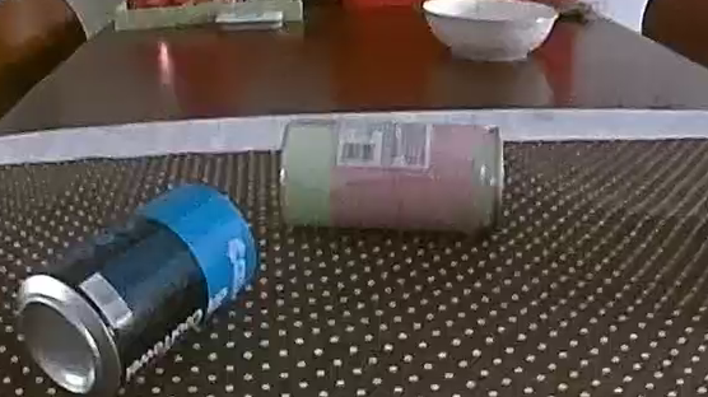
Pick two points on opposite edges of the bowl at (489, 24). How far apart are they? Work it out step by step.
Actual span: about 15.2 cm
Edges: (431, 29), (552, 29)
Apparent span = 552 - 431 = 121 px
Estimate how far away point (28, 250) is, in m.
0.498
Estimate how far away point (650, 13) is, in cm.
132.0
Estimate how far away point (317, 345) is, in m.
0.398
